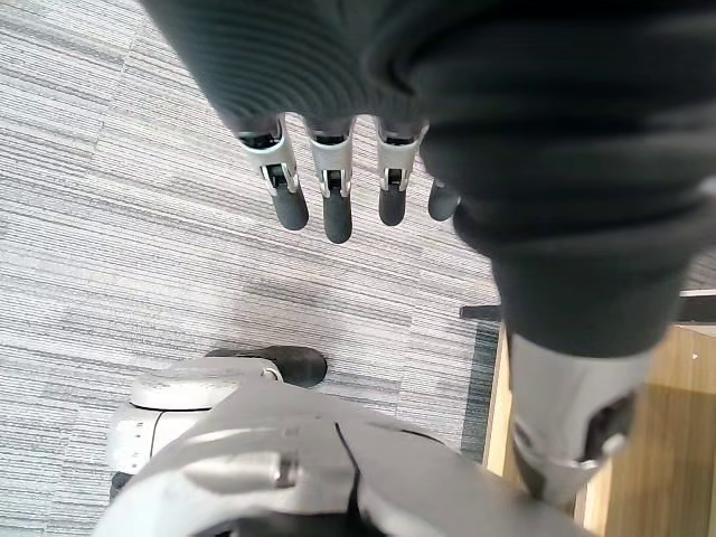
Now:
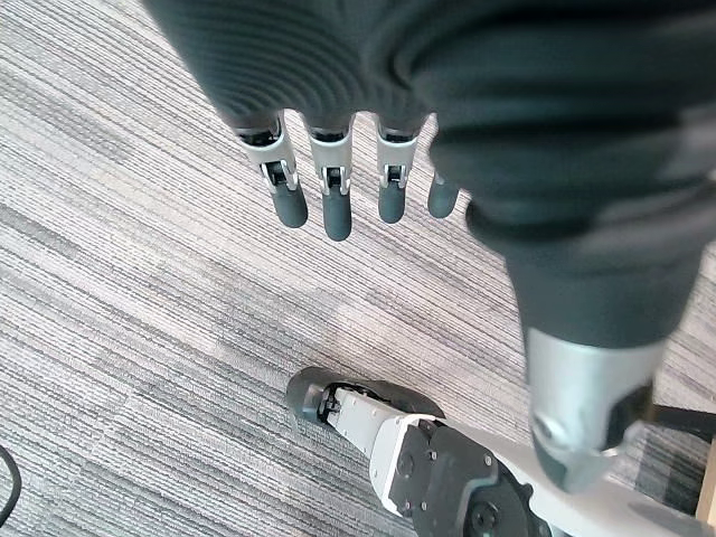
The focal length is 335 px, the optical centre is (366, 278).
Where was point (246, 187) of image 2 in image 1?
[115, 228]
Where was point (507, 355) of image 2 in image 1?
[363, 302]
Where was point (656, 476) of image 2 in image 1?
[485, 354]
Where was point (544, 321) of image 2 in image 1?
on the gripper
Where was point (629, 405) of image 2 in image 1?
on the gripper
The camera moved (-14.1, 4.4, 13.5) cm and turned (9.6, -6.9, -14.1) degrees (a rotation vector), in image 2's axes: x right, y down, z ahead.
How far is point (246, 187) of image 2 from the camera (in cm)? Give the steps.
Match in image 1: (115, 228)
Lens distortion: small
Corrected for the turn = (115, 228) rotated by (-9.6, 6.9, 14.1) degrees = (188, 236)
Disparity in x = 188 - 246 = -58 px
Pixels from centre = 188 - 366 = -178 px
Depth = (focal length · move right - pixels from centre · move ahead) / disparity = (335 · (-14.1) - (-178) · 13.5) / (-58) = (-4723.5 - (-2403)) / (-58) = -2320.5 / (-58) = 40.0 cm
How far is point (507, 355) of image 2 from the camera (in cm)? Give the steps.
Match in image 1: (363, 302)
Lens distortion: small
Corrected for the turn = (363, 302) rotated by (-9.6, 6.9, 14.1) degrees = (391, 363)
Disparity in x = 391 - 507 = -116 px
Pixels from centre = 391 - 366 = 25 px
Depth = (focal length · move right - pixels from centre · move ahead) / disparity = (335 · (-14.1) - 25 · 13.5) / (-116) = (-4723.5 - 337.5) / (-116) = -5061 / (-116) = 43.6 cm
